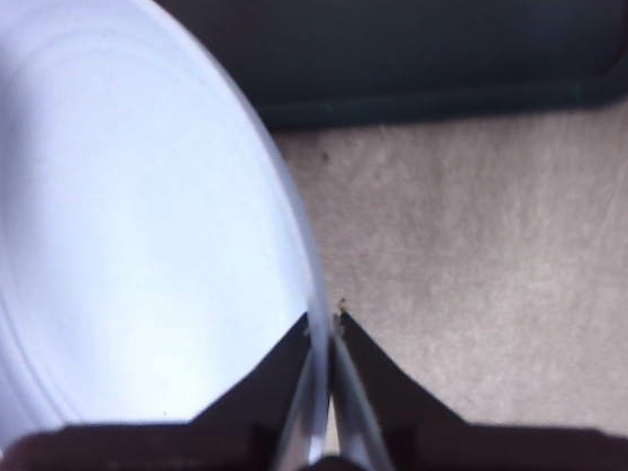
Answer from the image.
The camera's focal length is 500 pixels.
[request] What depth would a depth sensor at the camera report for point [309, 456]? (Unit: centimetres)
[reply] 11.5 centimeters
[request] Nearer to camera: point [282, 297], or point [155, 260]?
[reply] Point [282, 297]
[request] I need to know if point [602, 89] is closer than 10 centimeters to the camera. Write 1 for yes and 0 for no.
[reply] 0
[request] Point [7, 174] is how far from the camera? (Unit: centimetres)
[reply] 19.5 centimeters
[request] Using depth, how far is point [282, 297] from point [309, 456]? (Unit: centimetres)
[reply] 4.4 centimeters
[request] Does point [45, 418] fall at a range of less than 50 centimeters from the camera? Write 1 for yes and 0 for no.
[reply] 1
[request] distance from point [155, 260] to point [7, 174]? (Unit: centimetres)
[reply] 7.3 centimeters
